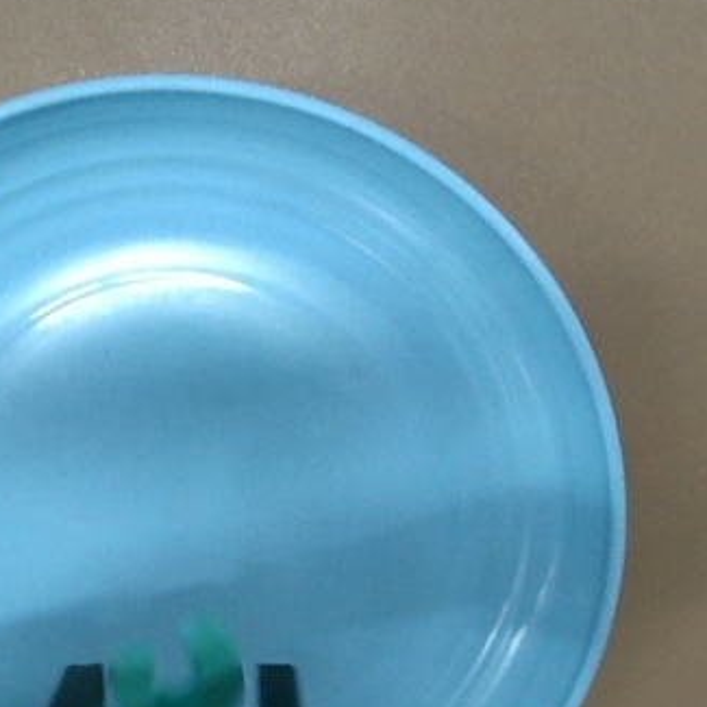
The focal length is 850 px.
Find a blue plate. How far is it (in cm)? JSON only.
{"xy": [153, 351], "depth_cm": 19.3}
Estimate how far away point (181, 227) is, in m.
0.187
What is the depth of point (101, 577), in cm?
20.0
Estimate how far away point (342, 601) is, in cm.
20.2
